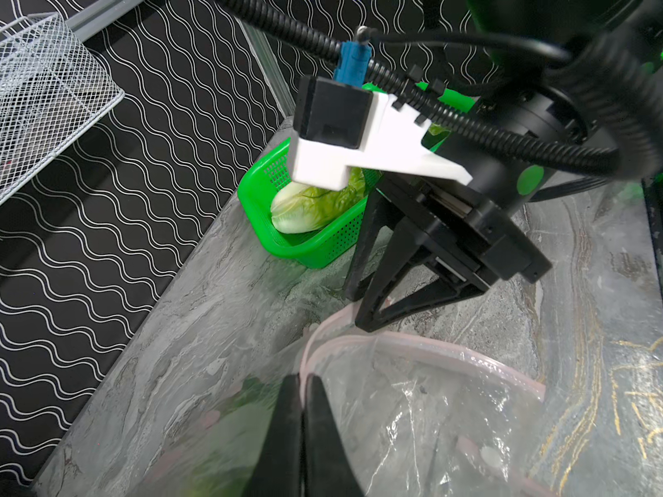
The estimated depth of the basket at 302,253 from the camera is 0.397 m.
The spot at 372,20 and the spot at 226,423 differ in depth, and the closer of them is the spot at 226,423.
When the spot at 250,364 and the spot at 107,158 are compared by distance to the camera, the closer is the spot at 250,364.
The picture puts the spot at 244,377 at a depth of 0.402 m.
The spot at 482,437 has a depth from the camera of 0.287 m.
